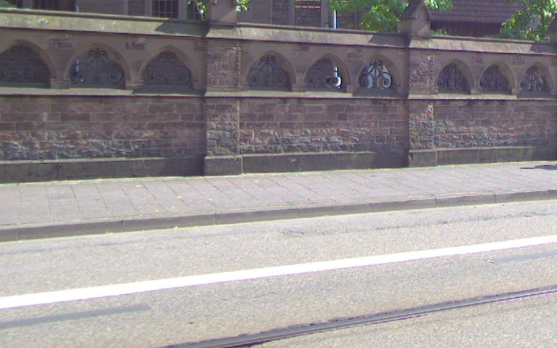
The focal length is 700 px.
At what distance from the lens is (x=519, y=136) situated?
12938 millimetres

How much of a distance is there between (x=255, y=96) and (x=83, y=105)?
8.08 ft

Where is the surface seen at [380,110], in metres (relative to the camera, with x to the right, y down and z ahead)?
(1.76, -1.02, 11.83)

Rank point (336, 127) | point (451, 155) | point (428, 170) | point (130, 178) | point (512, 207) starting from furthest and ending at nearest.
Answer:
point (451, 155)
point (336, 127)
point (428, 170)
point (130, 178)
point (512, 207)

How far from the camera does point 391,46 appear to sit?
38.7 ft

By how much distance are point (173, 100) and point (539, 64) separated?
710cm

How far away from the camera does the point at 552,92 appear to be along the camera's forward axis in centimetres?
1305

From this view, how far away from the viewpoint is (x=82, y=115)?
10.3 m

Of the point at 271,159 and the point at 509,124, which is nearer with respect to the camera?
the point at 271,159

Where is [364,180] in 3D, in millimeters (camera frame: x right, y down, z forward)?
(1242, 93, 10030)

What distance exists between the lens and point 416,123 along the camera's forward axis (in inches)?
471

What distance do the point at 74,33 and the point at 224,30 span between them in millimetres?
2062

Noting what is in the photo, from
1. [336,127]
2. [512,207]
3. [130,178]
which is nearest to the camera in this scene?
[512,207]

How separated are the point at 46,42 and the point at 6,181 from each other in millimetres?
1853

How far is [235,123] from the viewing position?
36.1ft

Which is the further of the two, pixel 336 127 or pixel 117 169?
pixel 336 127

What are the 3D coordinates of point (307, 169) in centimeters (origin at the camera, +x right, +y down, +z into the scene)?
(47, -8, 1106)

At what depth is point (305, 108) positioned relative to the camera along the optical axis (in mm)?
11403

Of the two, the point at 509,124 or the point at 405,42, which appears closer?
the point at 405,42

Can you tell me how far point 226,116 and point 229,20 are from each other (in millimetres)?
1396

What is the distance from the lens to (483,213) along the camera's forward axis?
816 centimetres

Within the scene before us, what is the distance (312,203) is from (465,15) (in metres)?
16.1

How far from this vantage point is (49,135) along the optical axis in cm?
1020
